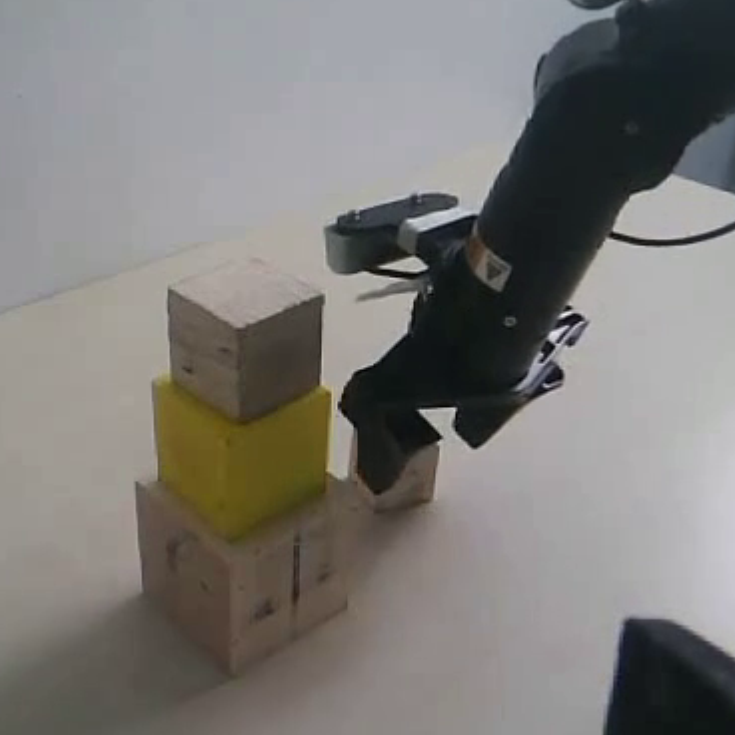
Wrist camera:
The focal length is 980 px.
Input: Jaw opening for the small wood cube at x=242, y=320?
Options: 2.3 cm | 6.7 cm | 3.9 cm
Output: 6.7 cm
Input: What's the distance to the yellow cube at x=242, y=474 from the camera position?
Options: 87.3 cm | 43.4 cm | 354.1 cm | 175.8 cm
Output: 43.4 cm
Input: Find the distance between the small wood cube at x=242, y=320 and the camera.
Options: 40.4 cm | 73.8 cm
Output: 40.4 cm
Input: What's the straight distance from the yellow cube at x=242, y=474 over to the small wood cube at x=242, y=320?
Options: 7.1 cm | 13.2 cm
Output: 7.1 cm
